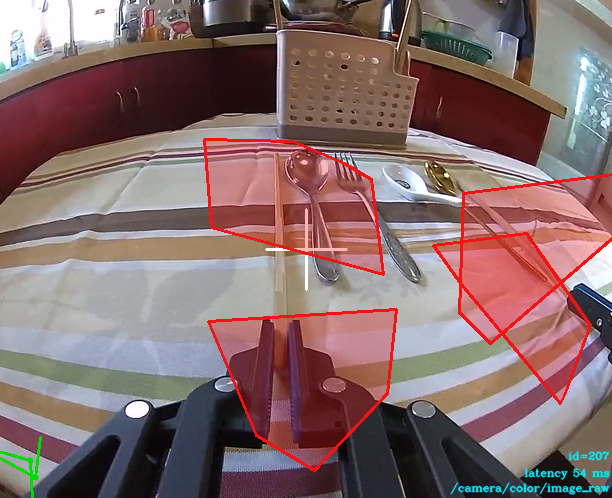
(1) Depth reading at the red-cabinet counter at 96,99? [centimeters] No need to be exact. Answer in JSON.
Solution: {"answer_cm": 48}
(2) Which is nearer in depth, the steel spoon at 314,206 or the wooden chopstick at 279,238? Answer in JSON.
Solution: {"answer": "wooden chopstick"}
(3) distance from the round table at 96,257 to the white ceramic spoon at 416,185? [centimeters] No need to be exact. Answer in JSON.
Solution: {"answer_cm": 28}
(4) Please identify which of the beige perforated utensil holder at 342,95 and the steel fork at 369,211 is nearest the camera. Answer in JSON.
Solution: {"answer": "steel fork"}
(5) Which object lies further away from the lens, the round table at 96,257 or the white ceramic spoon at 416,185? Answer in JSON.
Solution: {"answer": "white ceramic spoon"}
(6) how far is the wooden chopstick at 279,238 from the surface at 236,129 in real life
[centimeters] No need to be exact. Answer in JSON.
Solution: {"answer_cm": 27}
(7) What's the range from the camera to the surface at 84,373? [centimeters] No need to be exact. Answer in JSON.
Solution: {"answer_cm": 10}
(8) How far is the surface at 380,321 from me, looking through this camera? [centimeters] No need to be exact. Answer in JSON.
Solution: {"answer_cm": 14}
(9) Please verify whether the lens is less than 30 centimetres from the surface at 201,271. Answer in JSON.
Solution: {"answer": true}
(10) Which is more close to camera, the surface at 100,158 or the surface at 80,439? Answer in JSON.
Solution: {"answer": "surface at 80,439"}
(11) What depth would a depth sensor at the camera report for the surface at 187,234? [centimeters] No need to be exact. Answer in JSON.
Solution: {"answer_cm": 18}
